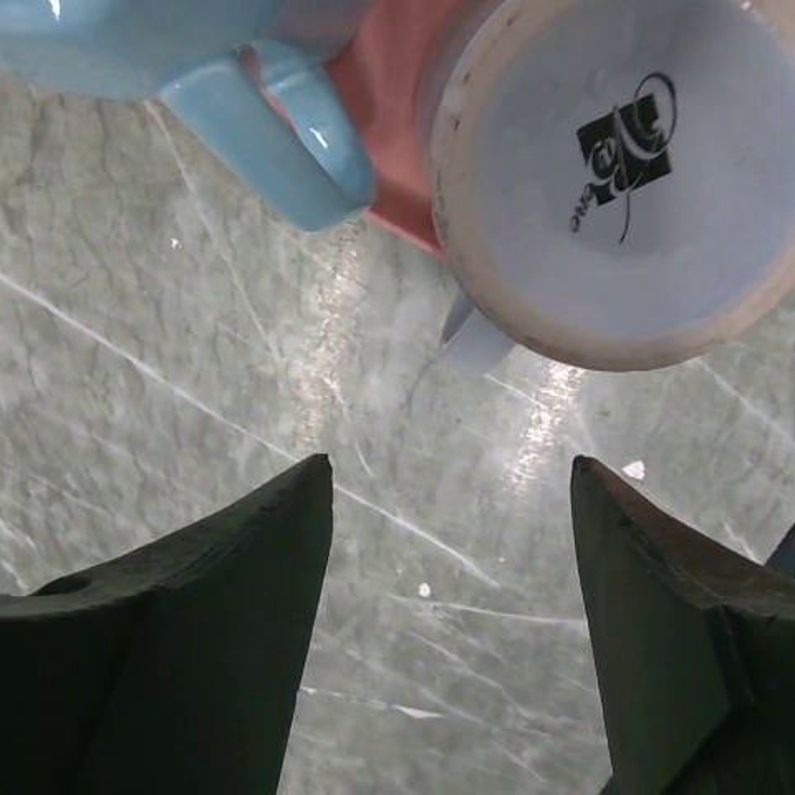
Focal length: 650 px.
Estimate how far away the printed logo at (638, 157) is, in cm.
10.3
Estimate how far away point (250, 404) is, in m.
0.24
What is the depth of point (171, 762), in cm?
7.4
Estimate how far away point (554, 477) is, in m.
0.25
